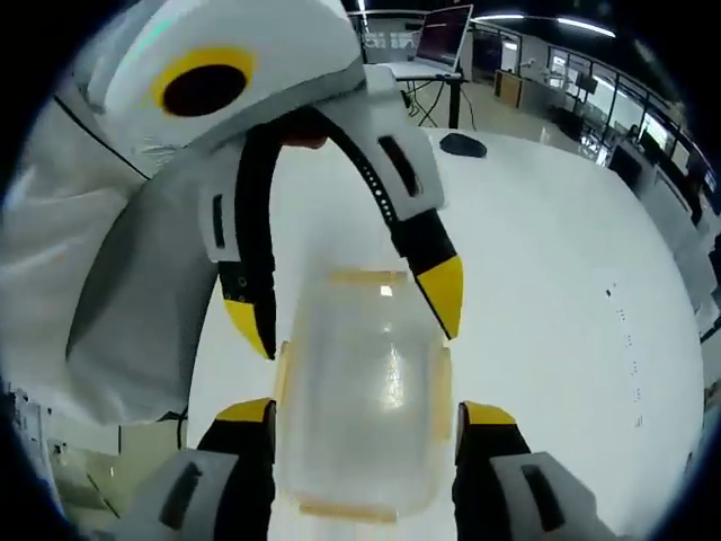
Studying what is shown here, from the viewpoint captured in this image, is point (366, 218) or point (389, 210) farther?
point (366, 218)

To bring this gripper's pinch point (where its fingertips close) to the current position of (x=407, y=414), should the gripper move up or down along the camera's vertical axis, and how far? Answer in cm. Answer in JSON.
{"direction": "down", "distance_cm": 6.0}

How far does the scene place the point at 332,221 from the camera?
0.331 meters

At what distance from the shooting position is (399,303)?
25.2cm

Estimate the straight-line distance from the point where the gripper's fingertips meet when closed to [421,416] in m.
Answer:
0.097

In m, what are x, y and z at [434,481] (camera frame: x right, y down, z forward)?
(0.065, 0.174, 0.153)

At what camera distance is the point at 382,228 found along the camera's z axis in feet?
1.020

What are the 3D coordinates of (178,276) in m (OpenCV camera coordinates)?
(-0.273, -0.017, 0.276)

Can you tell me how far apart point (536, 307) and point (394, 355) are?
181 millimetres

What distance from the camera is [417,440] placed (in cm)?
17.8

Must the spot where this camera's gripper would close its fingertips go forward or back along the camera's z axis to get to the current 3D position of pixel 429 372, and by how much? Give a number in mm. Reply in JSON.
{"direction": "forward", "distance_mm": 82}

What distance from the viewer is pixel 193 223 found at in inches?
11.94

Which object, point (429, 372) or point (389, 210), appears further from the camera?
point (429, 372)

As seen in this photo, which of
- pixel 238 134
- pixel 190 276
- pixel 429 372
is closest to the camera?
pixel 238 134

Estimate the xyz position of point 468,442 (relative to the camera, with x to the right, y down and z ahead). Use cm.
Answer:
(4.0, 5.8, 6.9)

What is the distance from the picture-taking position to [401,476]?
6.34 inches

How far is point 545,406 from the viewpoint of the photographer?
16.8cm

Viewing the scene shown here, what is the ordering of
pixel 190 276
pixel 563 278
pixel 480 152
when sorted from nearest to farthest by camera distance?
1. pixel 563 278
2. pixel 190 276
3. pixel 480 152

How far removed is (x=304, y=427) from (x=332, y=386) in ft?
0.168

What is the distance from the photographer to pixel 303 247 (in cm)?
31.1

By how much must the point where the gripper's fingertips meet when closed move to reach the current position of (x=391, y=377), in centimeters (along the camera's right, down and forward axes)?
(1.7, 2.9, 8.5)

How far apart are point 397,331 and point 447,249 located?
0.492 feet

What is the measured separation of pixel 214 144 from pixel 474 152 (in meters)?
0.486

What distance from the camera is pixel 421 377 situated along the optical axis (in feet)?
0.686

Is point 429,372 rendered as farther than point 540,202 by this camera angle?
No

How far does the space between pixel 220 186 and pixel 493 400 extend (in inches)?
10.55

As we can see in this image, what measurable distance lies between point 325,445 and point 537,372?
0.746ft
